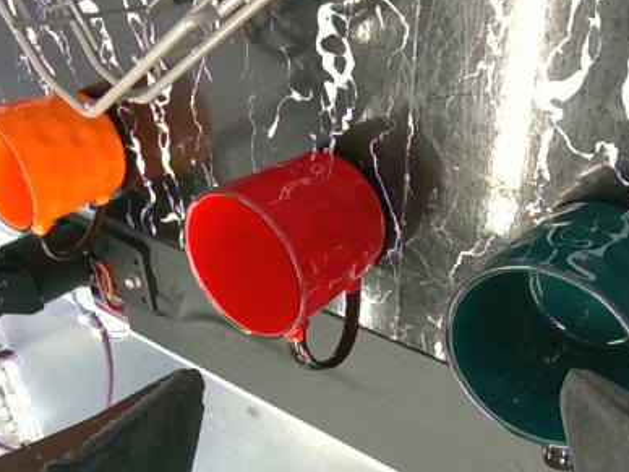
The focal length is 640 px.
Is the dark teal cup at (527,307) positioned to the left or right of the gripper in this frame?
Answer:
right
Which do the jaws come closer to, the red cup at (286,237) or the orange cup at (41,161)?
Answer:
red cup
What depth would a depth sensor at the camera report for the dark teal cup at (527,307) (cm)? Leave out the unit.
Answer:
33.4
